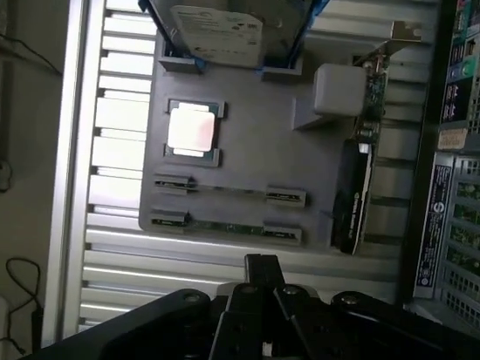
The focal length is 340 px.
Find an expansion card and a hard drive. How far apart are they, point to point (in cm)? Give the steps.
Expansion card: at (357, 174), depth: about 26.5 cm
Hard drive: at (221, 22), depth: about 23.1 cm
Gap in the image plane: about 14.7 cm
Depth gap = 26.5 - 23.1 = 3.4 cm
Distance = sqrt(gap in the image plane^2 + depth gap^2) = sqrt(14.7^2 + 3.4^2) = 15.1 cm
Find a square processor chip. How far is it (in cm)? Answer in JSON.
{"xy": [192, 129], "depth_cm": 32.6}
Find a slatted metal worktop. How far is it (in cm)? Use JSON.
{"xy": [120, 252], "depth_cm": 36.0}
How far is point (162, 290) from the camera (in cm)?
35.8
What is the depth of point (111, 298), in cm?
36.0
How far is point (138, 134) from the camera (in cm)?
35.2
